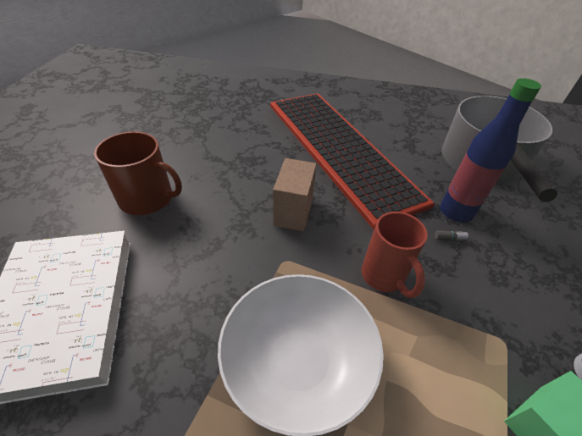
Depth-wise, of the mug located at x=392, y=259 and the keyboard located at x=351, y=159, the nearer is the mug.
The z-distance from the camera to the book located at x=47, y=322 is 40.6 centimeters.
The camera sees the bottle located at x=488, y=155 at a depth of 49.2 centimeters.
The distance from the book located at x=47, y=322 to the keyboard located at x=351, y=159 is 54.3 centimeters.
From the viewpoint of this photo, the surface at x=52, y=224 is 55.0 centimeters away.
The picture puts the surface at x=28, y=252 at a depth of 47.5 centimeters.
